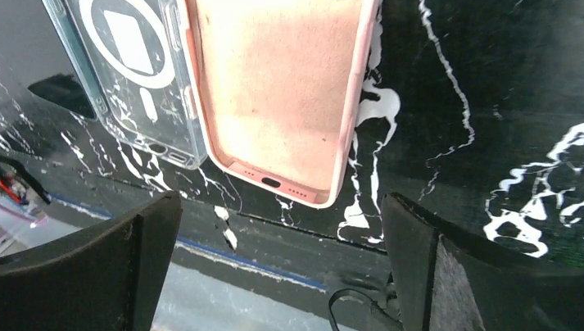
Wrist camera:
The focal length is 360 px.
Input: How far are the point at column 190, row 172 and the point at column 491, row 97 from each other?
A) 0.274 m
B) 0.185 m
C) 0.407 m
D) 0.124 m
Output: B)
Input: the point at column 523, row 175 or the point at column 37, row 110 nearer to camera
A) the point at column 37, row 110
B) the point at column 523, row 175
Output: B)
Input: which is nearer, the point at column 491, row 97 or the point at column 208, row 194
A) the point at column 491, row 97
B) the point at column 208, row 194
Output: A)
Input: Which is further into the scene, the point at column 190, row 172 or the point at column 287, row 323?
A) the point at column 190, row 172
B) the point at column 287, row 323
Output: B)
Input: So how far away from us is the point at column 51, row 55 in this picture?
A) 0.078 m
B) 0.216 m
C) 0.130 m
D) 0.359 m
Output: B)
